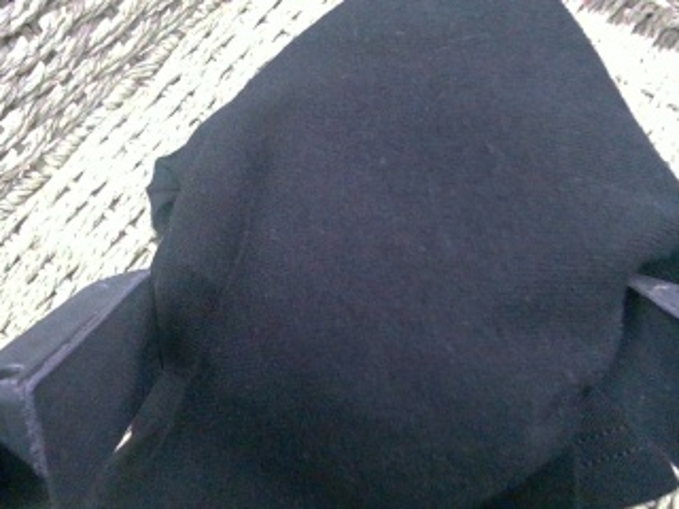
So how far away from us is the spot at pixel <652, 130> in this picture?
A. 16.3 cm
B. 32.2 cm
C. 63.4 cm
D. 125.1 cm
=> A.
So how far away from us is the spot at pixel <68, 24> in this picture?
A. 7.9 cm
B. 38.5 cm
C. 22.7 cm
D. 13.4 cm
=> D.
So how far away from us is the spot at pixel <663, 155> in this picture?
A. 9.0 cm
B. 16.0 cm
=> B.
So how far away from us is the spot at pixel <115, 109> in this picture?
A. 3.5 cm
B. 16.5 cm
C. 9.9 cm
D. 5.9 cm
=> B.
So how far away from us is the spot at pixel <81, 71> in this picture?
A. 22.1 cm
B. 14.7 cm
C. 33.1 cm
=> B.
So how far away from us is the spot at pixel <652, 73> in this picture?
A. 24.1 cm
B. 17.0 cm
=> B.
